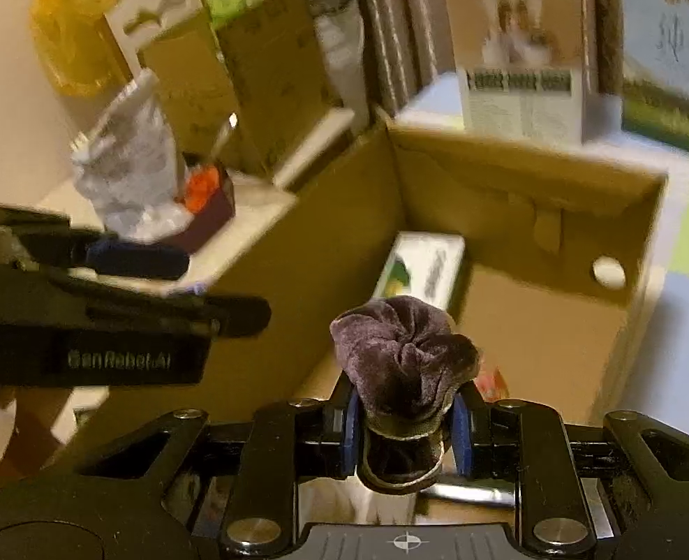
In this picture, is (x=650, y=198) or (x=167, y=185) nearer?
(x=650, y=198)

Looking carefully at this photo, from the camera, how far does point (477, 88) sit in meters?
0.510

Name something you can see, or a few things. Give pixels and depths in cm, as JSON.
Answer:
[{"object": "purple velvet scrunchie", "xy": [403, 352], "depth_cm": 12.3}]

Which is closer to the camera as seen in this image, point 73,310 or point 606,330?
point 73,310

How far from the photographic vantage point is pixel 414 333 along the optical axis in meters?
0.130

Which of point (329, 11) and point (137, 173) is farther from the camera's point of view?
point (329, 11)

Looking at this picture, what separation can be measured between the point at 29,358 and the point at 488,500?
262 mm

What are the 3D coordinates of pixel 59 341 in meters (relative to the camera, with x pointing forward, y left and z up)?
(0.126, 0.078, -0.017)

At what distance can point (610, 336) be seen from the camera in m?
0.345

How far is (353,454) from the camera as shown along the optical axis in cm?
9.9

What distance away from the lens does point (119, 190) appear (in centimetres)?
105.6

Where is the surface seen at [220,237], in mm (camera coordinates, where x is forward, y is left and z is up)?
(1043, 252, 85)

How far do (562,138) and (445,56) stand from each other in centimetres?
115.1

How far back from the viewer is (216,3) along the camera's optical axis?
1.255 metres

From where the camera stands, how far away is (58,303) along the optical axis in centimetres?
13.4

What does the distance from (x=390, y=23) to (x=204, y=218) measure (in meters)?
0.905

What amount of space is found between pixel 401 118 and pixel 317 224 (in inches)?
13.01

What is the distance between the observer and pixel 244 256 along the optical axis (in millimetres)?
314
